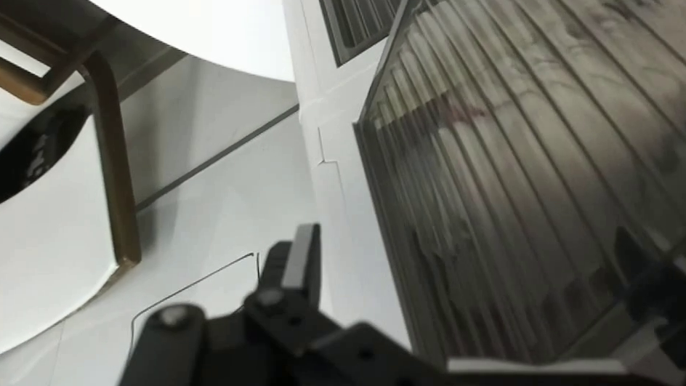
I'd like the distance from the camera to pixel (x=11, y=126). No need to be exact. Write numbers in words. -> One hundred fifteen centimetres.
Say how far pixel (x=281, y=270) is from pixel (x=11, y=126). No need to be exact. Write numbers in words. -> One hundred twenty-three centimetres.
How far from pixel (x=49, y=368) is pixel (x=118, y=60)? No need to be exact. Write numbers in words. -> Seventy centimetres.
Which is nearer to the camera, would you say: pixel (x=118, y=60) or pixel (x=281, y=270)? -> Pixel (x=281, y=270).
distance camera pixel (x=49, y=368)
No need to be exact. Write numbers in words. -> Ninety-seven centimetres.
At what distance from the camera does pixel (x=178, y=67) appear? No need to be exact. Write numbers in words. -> One hundred twenty-eight centimetres.
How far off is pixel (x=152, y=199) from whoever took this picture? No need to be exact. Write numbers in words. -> One hundred five centimetres.
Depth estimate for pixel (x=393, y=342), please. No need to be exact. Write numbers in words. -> Ten centimetres.
